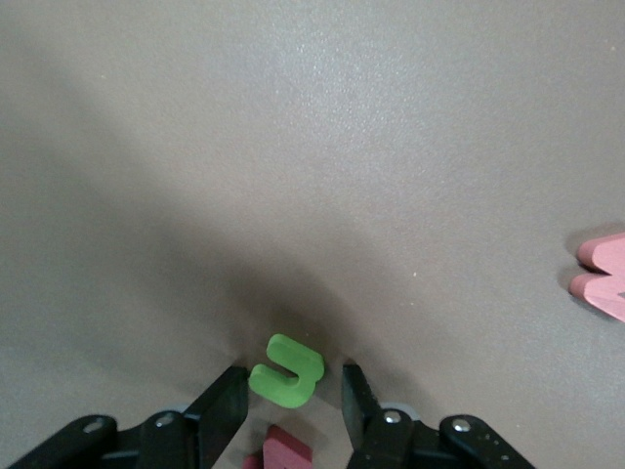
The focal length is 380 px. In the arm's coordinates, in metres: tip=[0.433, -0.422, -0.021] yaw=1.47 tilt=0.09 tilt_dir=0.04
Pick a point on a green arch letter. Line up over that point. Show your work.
Green arch letter: pixel (304, 377)
Going straight down, the gripper lands at: (291, 381)
Offset right in the picture ≈ 0.006 m
Offset up in the picture ≈ 0.011 m
Picture right, in the arm's axes = (cos(yaw), sin(yaw)) = (cos(1.47), sin(1.47)) = (0.101, 0.995)
Picture up, in the arm's axes = (-sin(yaw), cos(yaw)) = (-0.995, 0.101)
Move = offset right × picture right + offset up × picture up = 0.006 × (0.101, 0.995) + 0.011 × (-0.995, 0.101) = (-0.010, 0.007) m
Goal = tip + move = (0.433, -0.422) + (-0.010, 0.007) = (0.423, -0.415) m
Distance to move = √((-0.010)² + 0.007²) = 0.012 m
Lined up already (within 0.02 m)? 0.012 < 0.02, so yes
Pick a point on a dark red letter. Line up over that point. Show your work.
Dark red letter: pixel (283, 450)
Going straight down, the gripper lands at: (291, 381)
Offset right in the picture ≈ -0.004 m
Offset up in the picture ≈ -0.022 m
Picture right, in the arm's axes = (cos(yaw), sin(yaw)) = (cos(1.47), sin(1.47)) = (0.101, 0.995)
Picture up, in the arm's axes = (-sin(yaw), cos(yaw)) = (-0.995, 0.101)
Move = offset right × picture right + offset up × picture up = -0.004 × (0.101, 0.995) + (-0.022) × (-0.995, 0.101) = (0.021, -0.006) m
Goal = tip + move = (0.433, -0.422) + (0.021, -0.006) = (0.454, -0.428) m
Distance to move = √(0.021² + (-0.006)²) = 0.022 m
Lined up already (within 0.02 m)? 0.022 ≥ 0.02, so no
